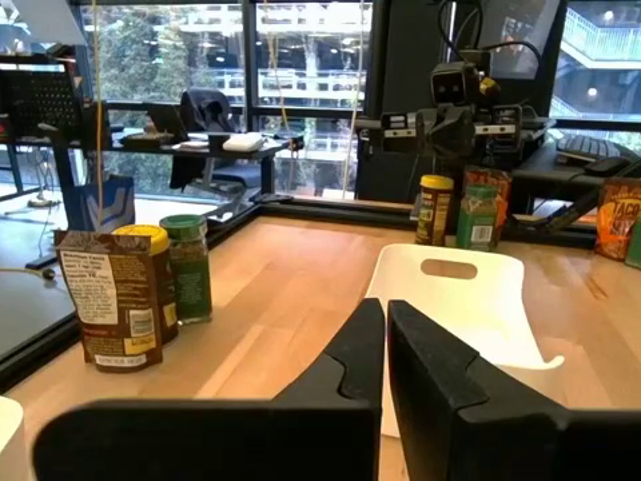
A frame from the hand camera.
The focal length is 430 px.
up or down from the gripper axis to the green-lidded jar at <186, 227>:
down
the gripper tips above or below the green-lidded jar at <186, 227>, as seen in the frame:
below
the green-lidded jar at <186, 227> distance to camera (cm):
41.1
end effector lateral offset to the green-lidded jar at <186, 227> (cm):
left 15.2
